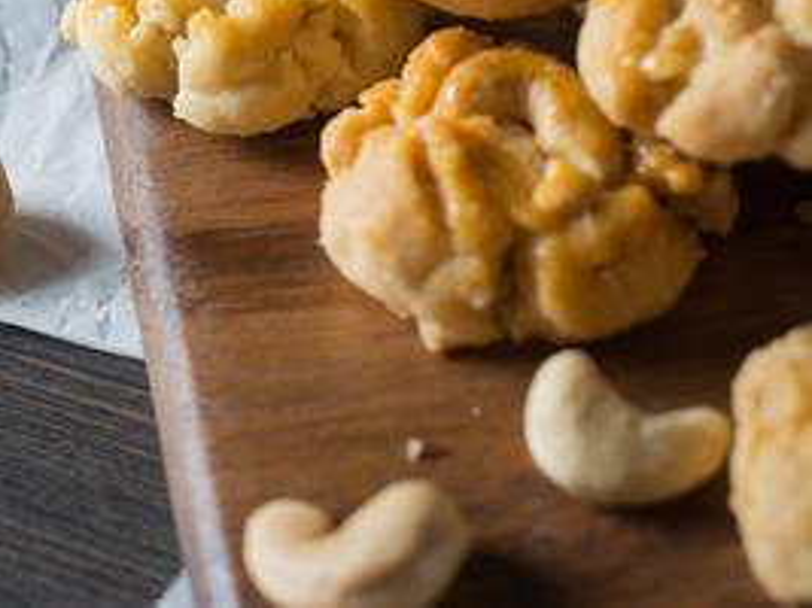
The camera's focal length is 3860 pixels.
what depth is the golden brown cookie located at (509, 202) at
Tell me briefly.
43.3 cm.
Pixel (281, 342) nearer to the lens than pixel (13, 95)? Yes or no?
yes
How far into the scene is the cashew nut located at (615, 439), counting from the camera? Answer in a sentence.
The depth is 41.8 cm.
